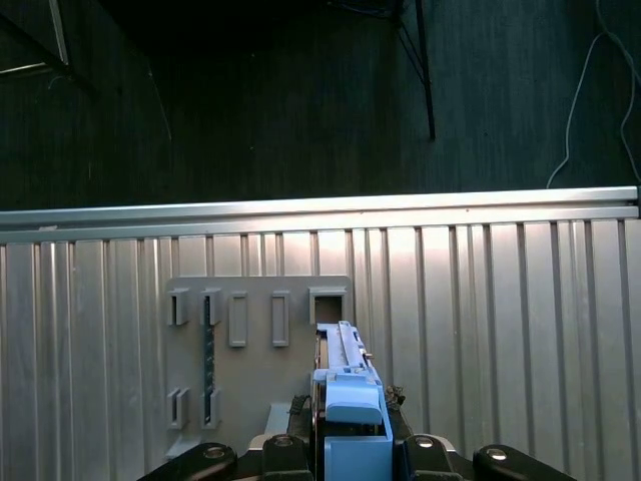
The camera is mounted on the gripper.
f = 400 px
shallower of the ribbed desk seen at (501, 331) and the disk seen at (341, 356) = disk
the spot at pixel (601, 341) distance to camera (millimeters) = 452
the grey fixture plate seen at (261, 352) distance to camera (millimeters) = 435
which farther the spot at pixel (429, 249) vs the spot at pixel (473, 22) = spot at pixel (473, 22)
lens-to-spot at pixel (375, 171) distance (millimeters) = 1262
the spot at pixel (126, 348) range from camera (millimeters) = 446
